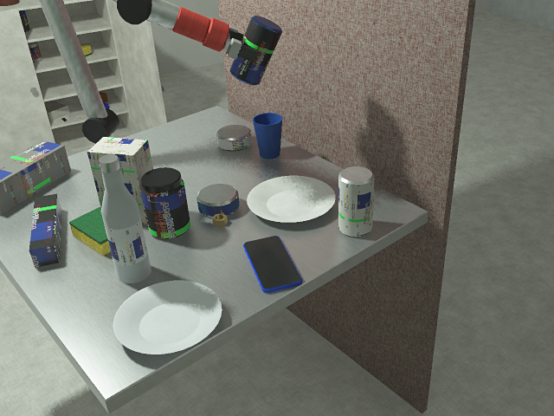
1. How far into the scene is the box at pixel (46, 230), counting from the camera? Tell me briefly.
Close to 116.6 cm.
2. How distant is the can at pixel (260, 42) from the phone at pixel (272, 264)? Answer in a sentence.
It's about 43.2 cm.
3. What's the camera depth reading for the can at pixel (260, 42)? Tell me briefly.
Maybe 118.2 cm.
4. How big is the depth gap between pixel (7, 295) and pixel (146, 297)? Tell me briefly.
Around 108.1 cm, I think.
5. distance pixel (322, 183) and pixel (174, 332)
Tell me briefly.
roughly 49.2 cm
